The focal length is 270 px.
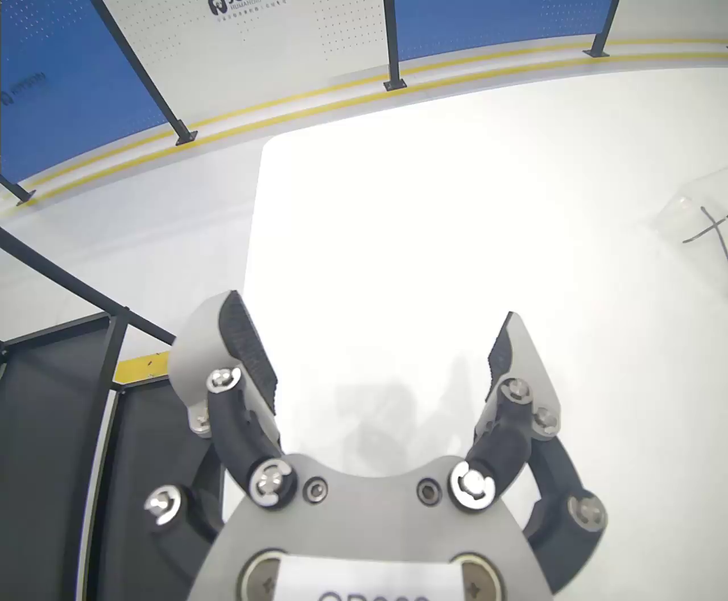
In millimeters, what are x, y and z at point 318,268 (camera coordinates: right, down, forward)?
(-44, -28, 232)

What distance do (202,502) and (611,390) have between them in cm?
21.0

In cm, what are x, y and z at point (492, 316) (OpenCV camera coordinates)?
(8.6, 1.1, 19.1)

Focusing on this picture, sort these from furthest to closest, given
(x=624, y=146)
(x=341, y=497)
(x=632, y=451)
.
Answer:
(x=624, y=146)
(x=632, y=451)
(x=341, y=497)

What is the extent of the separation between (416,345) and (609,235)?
0.615 ft

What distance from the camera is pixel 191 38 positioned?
4.557 feet

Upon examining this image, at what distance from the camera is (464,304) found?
0.20m

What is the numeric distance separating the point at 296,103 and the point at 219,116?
53.9 cm

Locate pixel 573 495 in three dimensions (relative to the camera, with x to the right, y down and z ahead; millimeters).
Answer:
(52, 51, 66)

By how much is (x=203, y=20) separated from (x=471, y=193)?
2.02m

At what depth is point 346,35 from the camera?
1.50 meters

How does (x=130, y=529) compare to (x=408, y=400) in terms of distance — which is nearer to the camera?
(x=408, y=400)

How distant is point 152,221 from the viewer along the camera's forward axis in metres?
1.33

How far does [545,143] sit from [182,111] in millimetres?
2289

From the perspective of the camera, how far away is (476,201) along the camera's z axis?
25.3 cm

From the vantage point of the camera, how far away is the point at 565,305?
7.40 inches

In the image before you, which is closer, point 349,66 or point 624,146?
point 624,146

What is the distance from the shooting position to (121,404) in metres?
0.71

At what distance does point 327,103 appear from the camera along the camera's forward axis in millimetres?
1721

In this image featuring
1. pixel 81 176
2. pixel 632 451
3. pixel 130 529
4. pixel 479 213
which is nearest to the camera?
pixel 632 451

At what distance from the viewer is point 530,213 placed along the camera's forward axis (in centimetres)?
23.7

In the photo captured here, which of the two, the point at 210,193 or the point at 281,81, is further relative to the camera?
the point at 281,81

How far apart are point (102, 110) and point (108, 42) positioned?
36.8 centimetres
